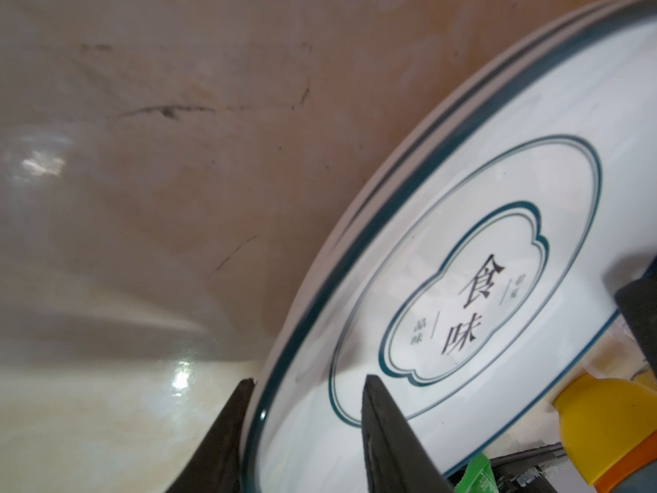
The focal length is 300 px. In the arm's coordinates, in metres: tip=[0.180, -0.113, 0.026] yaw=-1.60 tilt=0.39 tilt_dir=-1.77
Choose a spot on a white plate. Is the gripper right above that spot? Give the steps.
White plate: pixel (536, 193)
Going straight down, the gripper lands at: (303, 396)
Error right in the picture ≈ 0.085 m
Error up in the picture ≈ 0.051 m
Picture right, in the arm's axes = (cos(yaw), sin(yaw)) = (cos(-1.60), sin(-1.60)) = (-0.029, -1.000)
Picture up, in the arm's axes = (-sin(yaw), cos(yaw)) = (1.000, -0.029)
Move = error right · picture right + error up · picture up = 0.085 · (-0.029, -1.000) + 0.051 · (1.000, -0.029) = (0.049, -0.086) m
New position = tip + move = (0.180, -0.113) + (0.049, -0.086) = (0.229, -0.199) m
Length of the move = √(0.049² + (-0.086)²) = 0.099 m
Lined up (within 0.02 m)? 0.099 ≥ 0.02, so no
